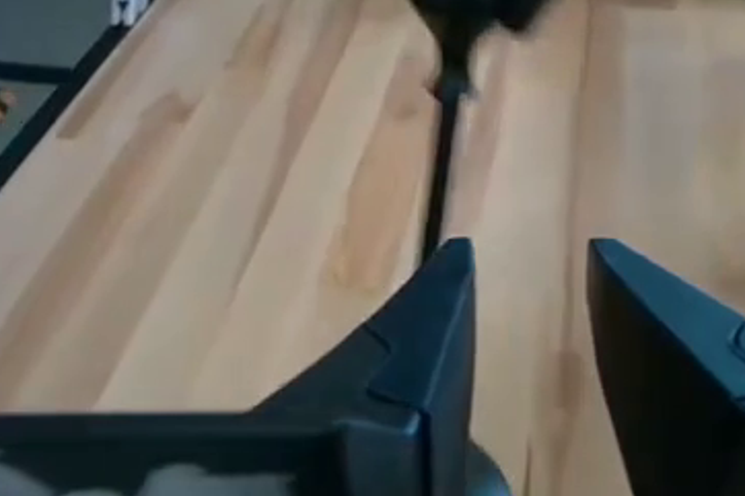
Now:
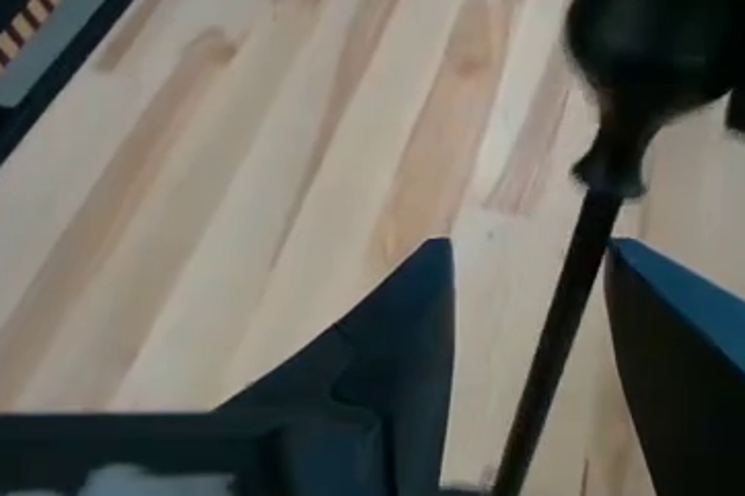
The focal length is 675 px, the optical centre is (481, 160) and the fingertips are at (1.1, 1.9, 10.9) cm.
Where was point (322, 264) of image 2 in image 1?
[279, 290]
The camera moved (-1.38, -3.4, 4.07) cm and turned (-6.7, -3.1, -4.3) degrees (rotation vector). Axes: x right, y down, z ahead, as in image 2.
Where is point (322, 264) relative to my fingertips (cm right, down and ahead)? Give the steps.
Match in image 1: (279, 290)
Lens distortion: small
Without the rotation = (279, 290) rotated by (6.7, 3.1, 4.3) degrees = (315, 195)
Parallax in y = 195 − 264 = -69 px
Pixels from centre = 195 − 160 = 35 px
Depth = (focal length × move down − pixels from centre × move ahead) ÷ parallax = (675 × (-3.4) − 35 × 4.07) ÷ (-69) = (-2295 − 142.45) ÷ (-69) = -2437.45 ÷ (-69) = 35.3 cm
Right of the camera = (x − centre x) × depth ÷ focal length = (322 − 481) × 35.3 ÷ 675 = -8.3 cm
Down from the camera = (y − centre y) × depth ÷ focal length = (264 − 160) × 35.3 ÷ 675 = 5.4 cm
From the fingertips = (right, down, depth) − fingertips = (-8.3, 5.4, 35.3) − (1.1, 1.9, 10.9) = (-9.4, 3.5, 24.4) cm
Would closing now pinch that exact spot? no
